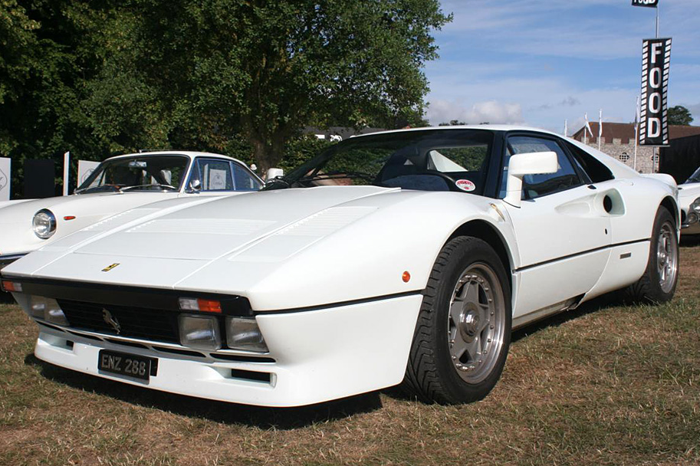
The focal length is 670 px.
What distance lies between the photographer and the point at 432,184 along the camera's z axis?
3.32 meters

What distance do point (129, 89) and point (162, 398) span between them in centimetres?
1631

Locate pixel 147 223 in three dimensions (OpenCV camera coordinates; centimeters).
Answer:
(-93, -4, 308)

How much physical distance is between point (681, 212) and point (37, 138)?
61.0 ft

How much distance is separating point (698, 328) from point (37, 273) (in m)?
3.56

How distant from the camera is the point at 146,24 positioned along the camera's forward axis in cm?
1693

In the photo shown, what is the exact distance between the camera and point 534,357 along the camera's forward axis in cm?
341

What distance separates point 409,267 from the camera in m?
2.46

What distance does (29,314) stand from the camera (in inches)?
114

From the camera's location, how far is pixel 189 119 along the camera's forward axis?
18558 millimetres

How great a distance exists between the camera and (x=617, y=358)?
3371 mm

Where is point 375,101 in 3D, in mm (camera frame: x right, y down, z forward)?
(630, -3276, 16635)

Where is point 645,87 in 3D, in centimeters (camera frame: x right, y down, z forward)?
(1051, -518, 2382)

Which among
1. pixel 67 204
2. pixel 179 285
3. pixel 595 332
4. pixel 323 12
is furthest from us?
pixel 323 12

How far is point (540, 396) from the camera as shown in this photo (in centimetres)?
283

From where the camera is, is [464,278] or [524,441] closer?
[524,441]

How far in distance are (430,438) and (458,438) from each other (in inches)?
3.8

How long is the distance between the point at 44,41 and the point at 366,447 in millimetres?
18789

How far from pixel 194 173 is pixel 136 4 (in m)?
12.8

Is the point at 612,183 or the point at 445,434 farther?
the point at 612,183

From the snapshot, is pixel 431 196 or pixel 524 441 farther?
pixel 431 196

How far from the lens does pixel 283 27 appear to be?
15.6m

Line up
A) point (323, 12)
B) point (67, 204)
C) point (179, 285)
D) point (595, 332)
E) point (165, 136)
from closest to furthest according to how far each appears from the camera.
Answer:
point (179, 285)
point (595, 332)
point (67, 204)
point (323, 12)
point (165, 136)
